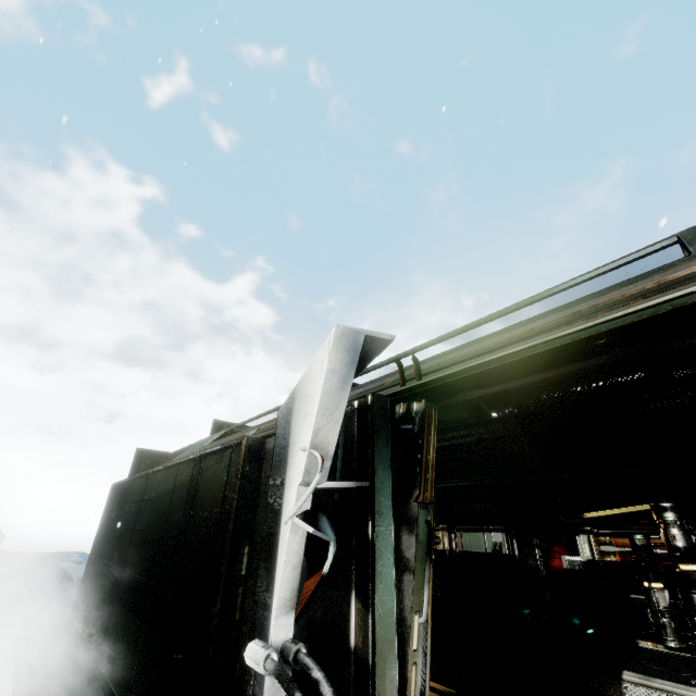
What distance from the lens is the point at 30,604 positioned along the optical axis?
9531 millimetres

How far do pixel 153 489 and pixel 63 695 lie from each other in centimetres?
237

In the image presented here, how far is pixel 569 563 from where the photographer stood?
8.95 meters

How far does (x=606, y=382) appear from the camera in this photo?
18.7 ft

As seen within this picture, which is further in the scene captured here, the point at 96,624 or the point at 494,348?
the point at 96,624

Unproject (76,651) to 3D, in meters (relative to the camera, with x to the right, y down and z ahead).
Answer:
(-4.38, 4.90, 5.61)

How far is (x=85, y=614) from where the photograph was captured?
627 centimetres

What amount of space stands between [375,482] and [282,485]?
22.6 inches

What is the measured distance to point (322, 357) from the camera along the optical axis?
1763 mm

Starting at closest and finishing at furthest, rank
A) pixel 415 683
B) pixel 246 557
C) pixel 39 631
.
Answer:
pixel 415 683, pixel 246 557, pixel 39 631

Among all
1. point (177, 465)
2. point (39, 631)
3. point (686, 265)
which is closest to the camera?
point (686, 265)

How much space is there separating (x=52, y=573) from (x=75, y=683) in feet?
34.2

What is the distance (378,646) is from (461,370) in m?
1.51

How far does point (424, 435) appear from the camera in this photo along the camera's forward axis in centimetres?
224

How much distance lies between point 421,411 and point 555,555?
1036 centimetres

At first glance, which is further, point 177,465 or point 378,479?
point 177,465

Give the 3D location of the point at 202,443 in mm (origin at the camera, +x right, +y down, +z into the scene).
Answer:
(-2963, 1942, 7102)

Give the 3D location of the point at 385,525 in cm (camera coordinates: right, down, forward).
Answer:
(22, 106, 207)

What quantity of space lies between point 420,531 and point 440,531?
389 inches

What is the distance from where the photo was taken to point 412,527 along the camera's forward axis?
2.07 meters

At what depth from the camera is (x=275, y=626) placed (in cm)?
170

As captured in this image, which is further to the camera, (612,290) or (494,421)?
(494,421)

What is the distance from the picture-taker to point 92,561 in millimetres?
7242
